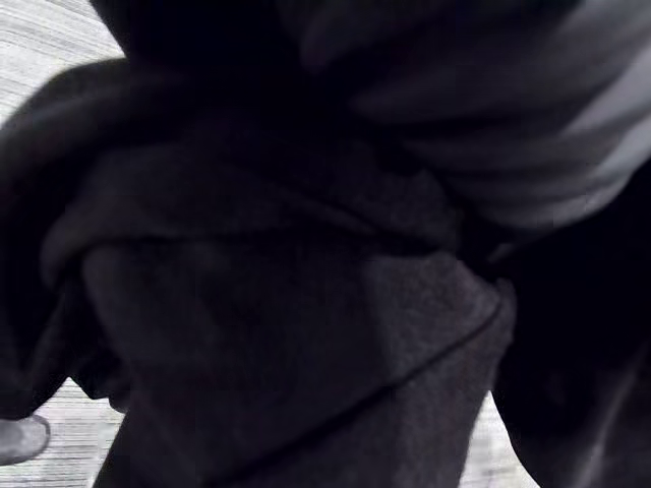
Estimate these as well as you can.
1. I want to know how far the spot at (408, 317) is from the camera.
6.2 cm
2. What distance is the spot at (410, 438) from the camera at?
6.6 cm
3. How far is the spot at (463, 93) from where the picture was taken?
6.5 cm
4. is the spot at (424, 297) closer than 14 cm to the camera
yep
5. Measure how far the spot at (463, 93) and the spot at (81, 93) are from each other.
7.7 cm
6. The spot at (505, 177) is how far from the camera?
6.2 cm
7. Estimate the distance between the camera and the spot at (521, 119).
6.8 cm
